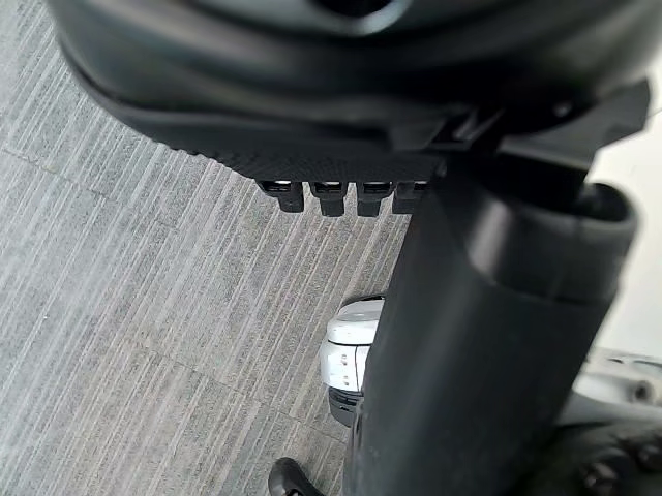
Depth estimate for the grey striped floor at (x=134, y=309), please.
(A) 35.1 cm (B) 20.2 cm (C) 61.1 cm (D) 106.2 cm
(C) 61.1 cm

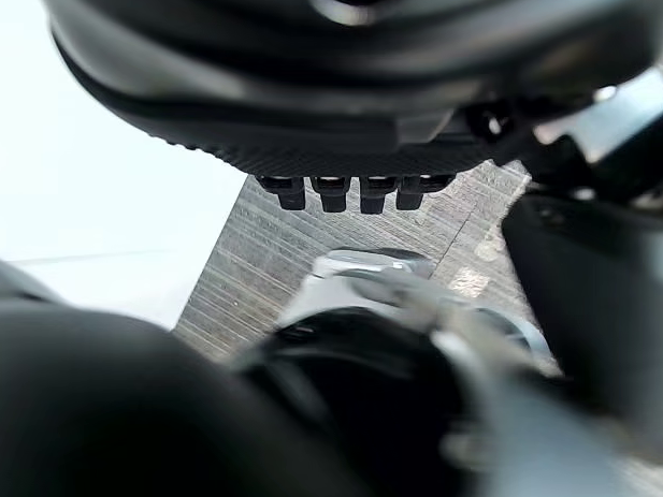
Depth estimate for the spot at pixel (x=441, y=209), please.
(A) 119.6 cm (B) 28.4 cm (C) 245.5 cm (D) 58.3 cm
(D) 58.3 cm

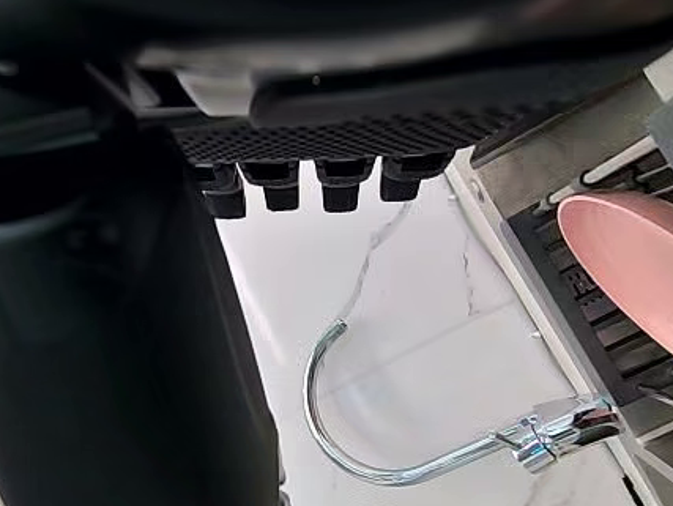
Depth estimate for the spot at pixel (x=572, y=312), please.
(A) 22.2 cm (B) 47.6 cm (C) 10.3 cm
(B) 47.6 cm

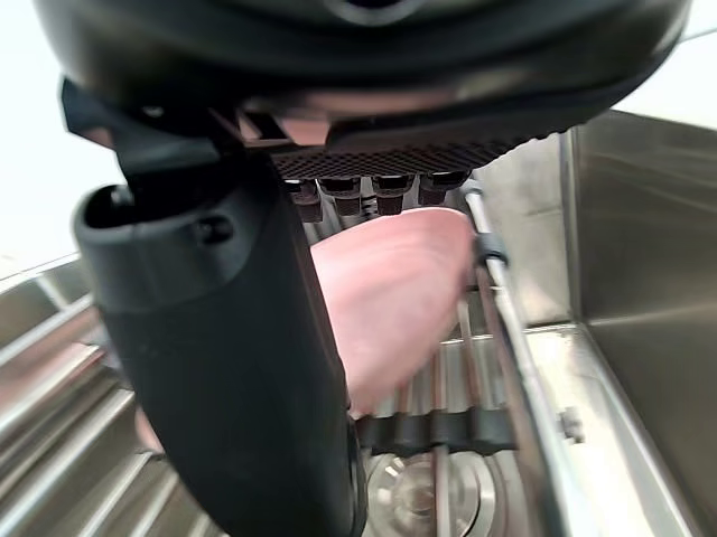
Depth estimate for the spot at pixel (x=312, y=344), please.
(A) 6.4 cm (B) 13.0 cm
(A) 6.4 cm

